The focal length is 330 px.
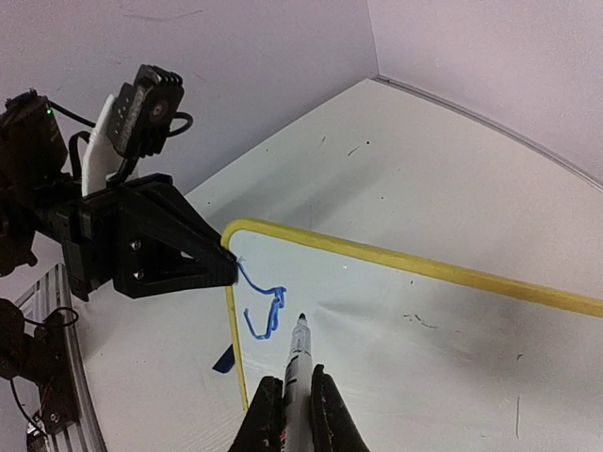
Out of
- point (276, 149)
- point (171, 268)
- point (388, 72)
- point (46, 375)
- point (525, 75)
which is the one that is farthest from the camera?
point (388, 72)

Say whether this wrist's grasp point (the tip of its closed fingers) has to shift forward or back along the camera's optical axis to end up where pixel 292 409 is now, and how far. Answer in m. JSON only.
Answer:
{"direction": "back", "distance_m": 0.021}

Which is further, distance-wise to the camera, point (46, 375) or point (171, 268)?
point (46, 375)

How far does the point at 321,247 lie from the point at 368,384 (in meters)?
0.09

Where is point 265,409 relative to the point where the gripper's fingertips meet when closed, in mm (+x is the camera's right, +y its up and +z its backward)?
(-10, 4, 19)

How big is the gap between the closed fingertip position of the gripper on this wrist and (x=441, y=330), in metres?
0.08

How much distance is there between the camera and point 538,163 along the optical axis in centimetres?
37.7

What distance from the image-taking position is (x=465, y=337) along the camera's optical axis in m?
0.13

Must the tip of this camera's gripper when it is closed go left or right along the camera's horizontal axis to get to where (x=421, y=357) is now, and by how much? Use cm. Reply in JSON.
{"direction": "right", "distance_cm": 6.0}

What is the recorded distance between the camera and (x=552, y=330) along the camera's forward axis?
104 mm

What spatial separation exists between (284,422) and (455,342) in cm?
9.9

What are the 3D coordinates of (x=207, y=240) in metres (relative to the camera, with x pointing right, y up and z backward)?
(-0.051, -0.008, -0.186)

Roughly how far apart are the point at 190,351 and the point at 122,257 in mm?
207

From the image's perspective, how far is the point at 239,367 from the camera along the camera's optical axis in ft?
0.73

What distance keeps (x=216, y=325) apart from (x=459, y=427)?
0.943 ft

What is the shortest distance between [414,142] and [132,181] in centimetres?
40.6

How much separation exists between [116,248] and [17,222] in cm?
11.9

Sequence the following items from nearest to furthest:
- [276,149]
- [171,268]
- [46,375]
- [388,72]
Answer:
[171,268], [46,375], [276,149], [388,72]

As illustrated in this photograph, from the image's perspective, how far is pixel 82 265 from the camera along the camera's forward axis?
16.9cm

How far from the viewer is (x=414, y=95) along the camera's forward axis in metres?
0.54

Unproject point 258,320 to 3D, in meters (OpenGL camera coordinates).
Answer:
(-0.022, -0.057, -0.193)

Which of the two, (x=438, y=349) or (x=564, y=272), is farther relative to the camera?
(x=564, y=272)

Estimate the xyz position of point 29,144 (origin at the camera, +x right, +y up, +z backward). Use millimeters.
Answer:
(-186, 58, -171)

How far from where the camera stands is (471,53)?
1.395 ft

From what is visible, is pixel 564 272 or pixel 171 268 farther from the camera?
pixel 564 272

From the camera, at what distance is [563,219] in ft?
1.03

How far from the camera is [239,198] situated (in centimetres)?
49.0
